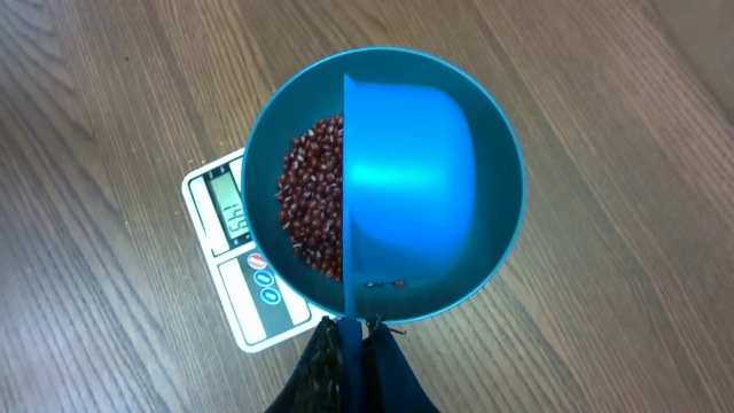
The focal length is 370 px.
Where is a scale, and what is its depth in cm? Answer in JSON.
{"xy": [271, 314], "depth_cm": 28.3}
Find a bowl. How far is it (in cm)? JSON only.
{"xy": [306, 99], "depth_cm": 24.7}
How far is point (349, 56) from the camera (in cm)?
23.3
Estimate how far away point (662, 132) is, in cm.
34.2
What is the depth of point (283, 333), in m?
0.280
